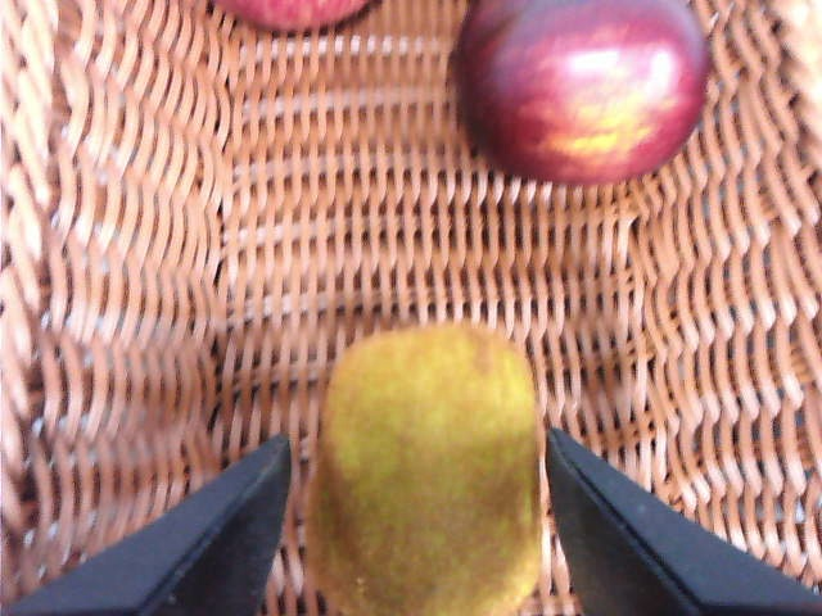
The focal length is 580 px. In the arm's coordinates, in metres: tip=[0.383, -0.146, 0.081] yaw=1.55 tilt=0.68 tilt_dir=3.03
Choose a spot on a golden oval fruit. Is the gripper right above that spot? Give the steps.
Golden oval fruit: pixel (430, 474)
Spot straight below the gripper: (425, 448)
Gap right in the picture: about 0.001 m
Gap up in the picture: about -0.005 m
Picture right, in the arm's axes = (cos(yaw), sin(yaw)) = (cos(1.55), sin(1.55)) = (0.021, 1.000)
Picture up, in the arm's axes = (-sin(yaw), cos(yaw)) = (-1.000, 0.021)
Move = gap right * picture right + gap up * picture up = 0.001 * (0.021, 1.000) + (-0.005) * (-1.000, 0.021) = (0.005, 0.001) m
New position = tip + move = (0.383, -0.146) + (0.005, 0.001) = (0.388, -0.145) m
Distance to move = sqrt(0.005^2 + 0.001^2) = 0.005 m
Lined up (within 0.02 m)? 0.005 < 0.02, so yes
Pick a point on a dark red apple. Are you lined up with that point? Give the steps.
Dark red apple: pixel (578, 84)
Spot straight below the gripper: (425, 448)
Gap right in the picture: about 0.037 m
Gap up in the picture: about 0.086 m
Picture right, in the arm's axes = (cos(yaw), sin(yaw)) = (cos(1.55), sin(1.55)) = (0.021, 1.000)
Picture up, in the arm's axes = (-sin(yaw), cos(yaw)) = (-1.000, 0.021)
Move = gap right * picture right + gap up * picture up = 0.037 * (0.021, 1.000) + 0.086 * (-1.000, 0.021) = (-0.085, 0.039) m
New position = tip + move = (0.383, -0.146) + (-0.085, 0.039) = (0.298, -0.107) m
Distance to move = sqrt((-0.085)^2 + 0.039^2) = 0.094 m
Lined up (within 0.02 m)? 0.094 >= 0.02, so no
